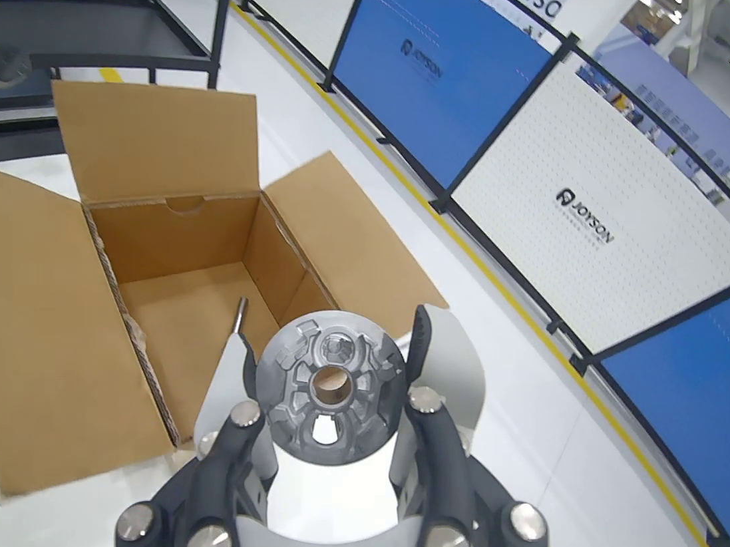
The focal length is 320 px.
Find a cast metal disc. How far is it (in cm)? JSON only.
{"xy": [301, 372], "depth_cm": 11.4}
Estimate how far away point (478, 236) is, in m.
2.30
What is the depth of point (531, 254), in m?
2.10
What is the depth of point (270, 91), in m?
2.21
